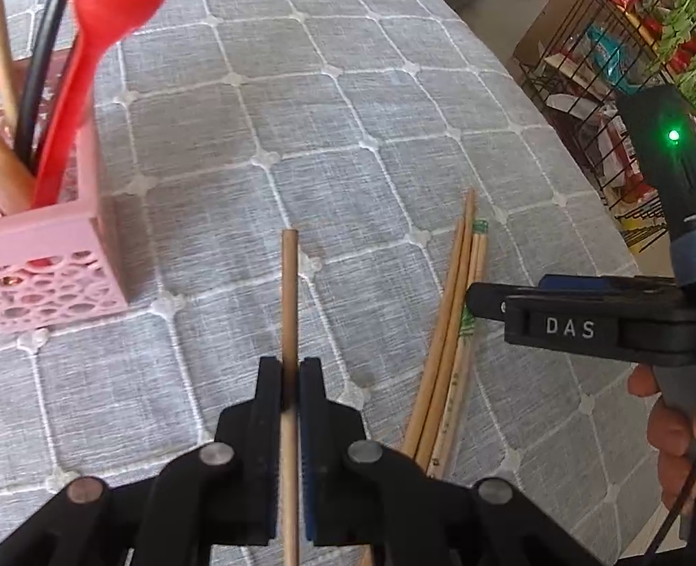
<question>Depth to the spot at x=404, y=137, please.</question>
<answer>Roughly 27.1cm.</answer>
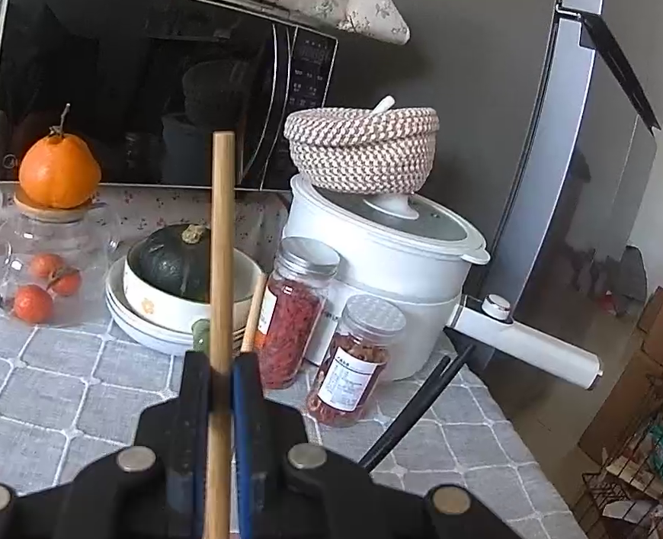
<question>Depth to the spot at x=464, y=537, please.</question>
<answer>Roughly 6.1cm.</answer>
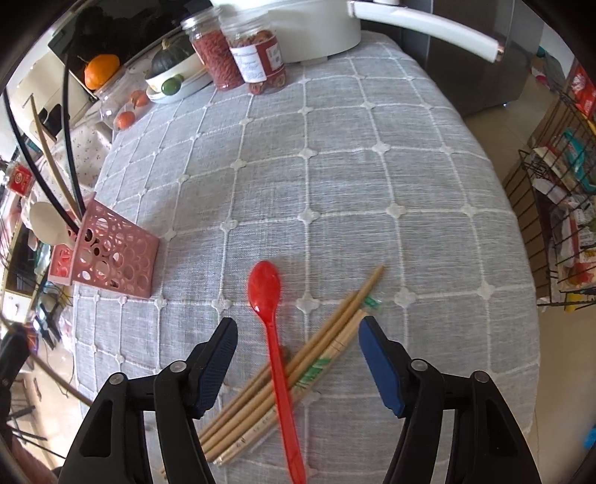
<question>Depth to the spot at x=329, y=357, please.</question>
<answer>Roughly 14.6cm.</answer>
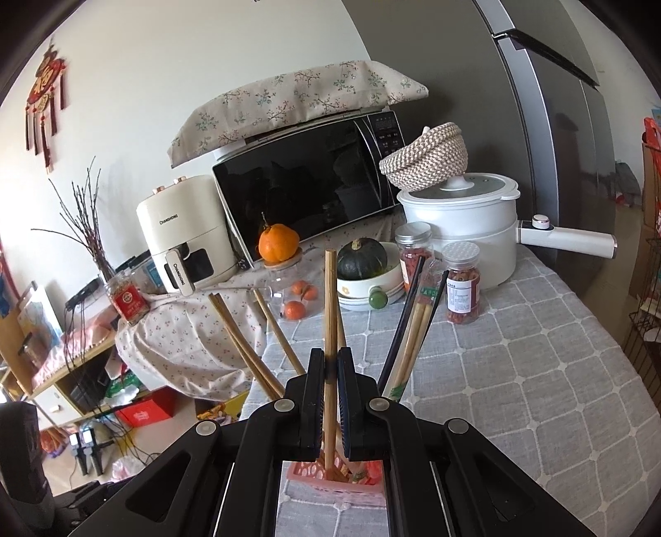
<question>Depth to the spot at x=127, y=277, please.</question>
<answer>Roughly 55.8cm.</answer>
